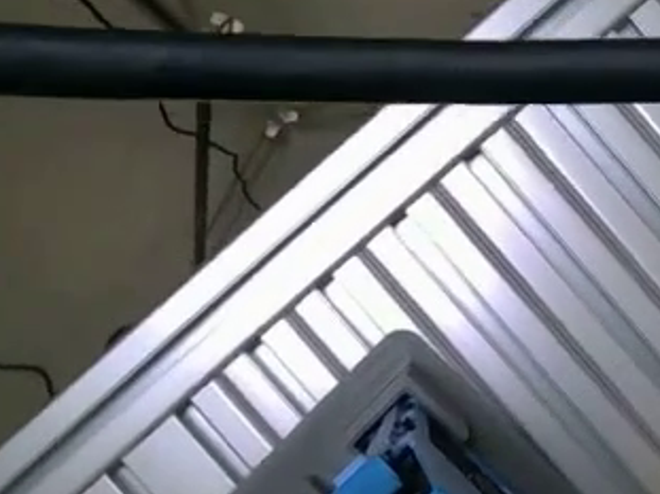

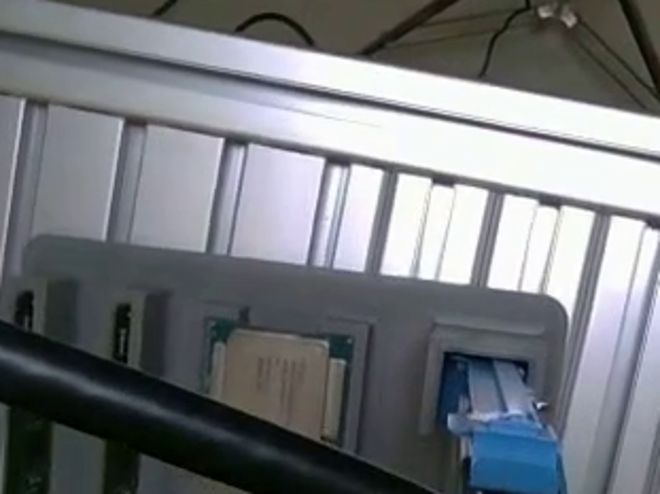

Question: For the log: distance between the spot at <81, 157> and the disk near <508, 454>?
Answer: 9.3 inches

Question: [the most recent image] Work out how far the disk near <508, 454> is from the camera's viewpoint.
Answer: 5.8 inches

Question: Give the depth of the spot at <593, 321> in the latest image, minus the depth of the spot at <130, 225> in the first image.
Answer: -38.2 inches

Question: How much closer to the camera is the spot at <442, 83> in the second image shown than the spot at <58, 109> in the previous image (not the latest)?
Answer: 39.1 inches

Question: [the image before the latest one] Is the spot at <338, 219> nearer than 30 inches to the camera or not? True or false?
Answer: True

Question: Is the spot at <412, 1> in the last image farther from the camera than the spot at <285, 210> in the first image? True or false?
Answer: True

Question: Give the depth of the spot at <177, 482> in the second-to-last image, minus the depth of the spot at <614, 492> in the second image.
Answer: 2.2 inches

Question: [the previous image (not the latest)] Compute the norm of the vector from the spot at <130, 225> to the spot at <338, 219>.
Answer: 38.0 inches

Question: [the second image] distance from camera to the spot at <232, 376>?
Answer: 12.0 inches

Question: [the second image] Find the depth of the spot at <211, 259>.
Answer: 12.6 inches

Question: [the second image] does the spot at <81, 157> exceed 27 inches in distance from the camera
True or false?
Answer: False

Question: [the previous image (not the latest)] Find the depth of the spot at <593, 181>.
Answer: 13.3 inches

